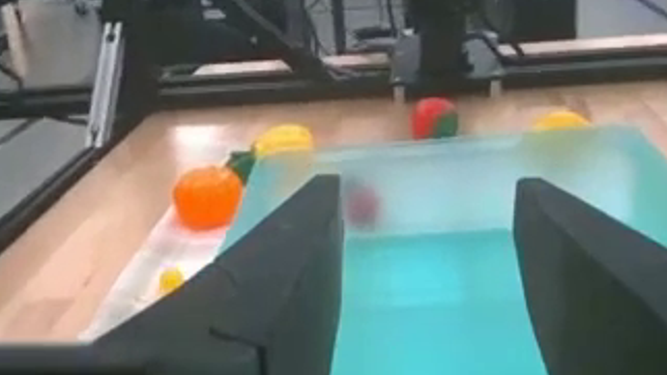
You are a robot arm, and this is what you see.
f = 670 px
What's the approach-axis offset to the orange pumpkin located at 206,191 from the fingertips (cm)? 34.5cm
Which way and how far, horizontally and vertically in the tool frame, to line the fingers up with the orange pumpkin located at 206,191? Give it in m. left: 0.133m; down: 0.178m
